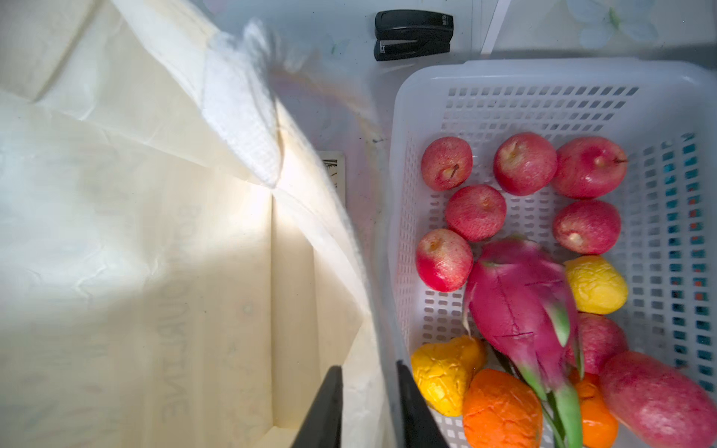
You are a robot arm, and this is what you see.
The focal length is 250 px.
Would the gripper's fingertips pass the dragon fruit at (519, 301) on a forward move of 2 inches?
No.
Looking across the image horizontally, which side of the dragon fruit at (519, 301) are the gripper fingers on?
Left.
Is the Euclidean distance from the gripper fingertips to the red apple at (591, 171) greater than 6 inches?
Yes.
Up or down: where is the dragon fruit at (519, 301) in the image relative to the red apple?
Down.
